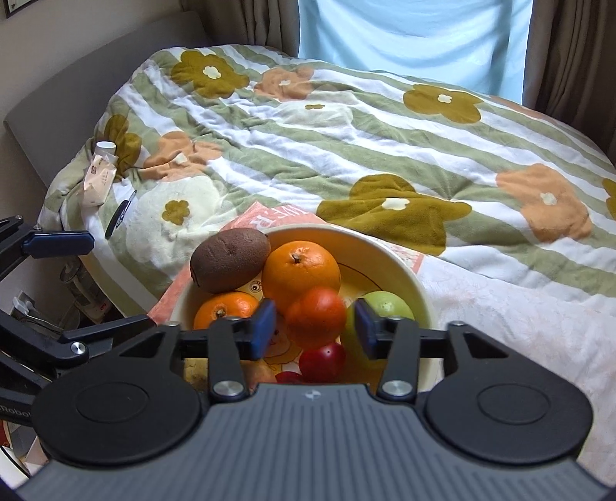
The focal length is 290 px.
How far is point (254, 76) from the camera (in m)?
1.031
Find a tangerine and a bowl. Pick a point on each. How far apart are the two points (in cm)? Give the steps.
Tangerine: pixel (298, 266), depth ≈ 20.1 cm
Bowl: pixel (369, 266), depth ≈ 23.5 cm
Gap across the image ≈ 5.7 cm
Depth gap = 23.5 − 20.1 = 3.4 cm
Straight-line distance = √(gap across the image² + depth gap²) = √(5.7² + 3.4²) = 6.6 cm
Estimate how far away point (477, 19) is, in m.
0.821
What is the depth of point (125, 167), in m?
0.746
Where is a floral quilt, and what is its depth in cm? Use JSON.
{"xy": [482, 183], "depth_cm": 58.0}
